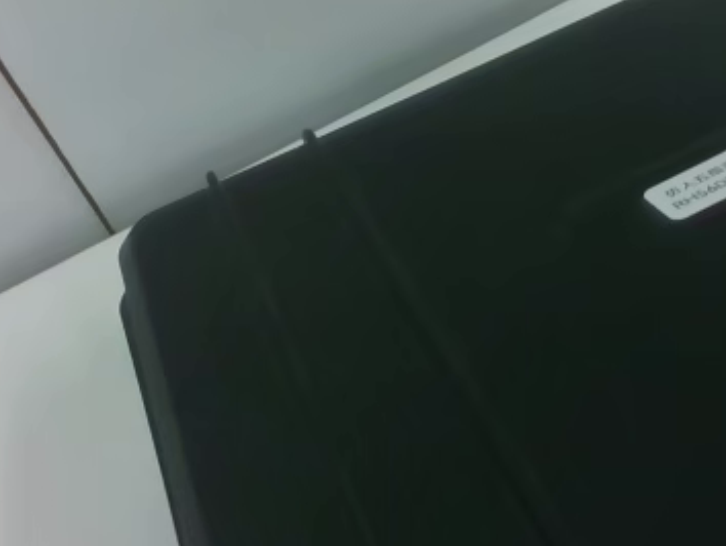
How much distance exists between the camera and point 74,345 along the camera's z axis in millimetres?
398

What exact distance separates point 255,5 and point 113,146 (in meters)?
0.065

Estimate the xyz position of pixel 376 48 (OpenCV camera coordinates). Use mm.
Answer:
(4, -75, 420)

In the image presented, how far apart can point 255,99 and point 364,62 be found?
0.128 feet

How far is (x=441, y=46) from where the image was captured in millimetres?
430

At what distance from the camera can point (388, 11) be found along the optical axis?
16.17 inches

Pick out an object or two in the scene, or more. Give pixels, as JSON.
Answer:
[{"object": "lid", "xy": [534, 444]}]

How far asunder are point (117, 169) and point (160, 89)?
0.109 ft

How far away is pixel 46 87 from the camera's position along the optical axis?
14.76 inches

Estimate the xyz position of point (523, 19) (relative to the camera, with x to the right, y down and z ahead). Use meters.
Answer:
(0.056, -0.088, 0.438)

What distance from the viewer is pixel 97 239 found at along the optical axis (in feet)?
1.418

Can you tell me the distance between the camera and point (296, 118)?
0.426m

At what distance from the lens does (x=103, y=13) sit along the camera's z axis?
0.366 meters

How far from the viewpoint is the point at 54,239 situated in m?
0.423

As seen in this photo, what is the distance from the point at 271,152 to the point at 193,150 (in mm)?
31
